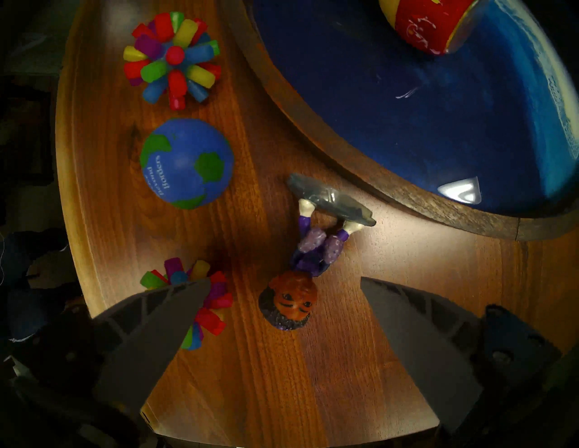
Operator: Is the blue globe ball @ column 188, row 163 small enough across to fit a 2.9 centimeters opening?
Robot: No
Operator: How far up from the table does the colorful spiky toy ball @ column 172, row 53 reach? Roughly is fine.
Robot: 7 centimeters
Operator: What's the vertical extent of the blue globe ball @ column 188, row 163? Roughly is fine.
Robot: 6 centimeters
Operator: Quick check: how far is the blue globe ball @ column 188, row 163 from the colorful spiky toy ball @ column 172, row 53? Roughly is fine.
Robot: 7 centimeters
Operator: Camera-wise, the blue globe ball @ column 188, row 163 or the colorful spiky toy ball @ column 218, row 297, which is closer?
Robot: The blue globe ball
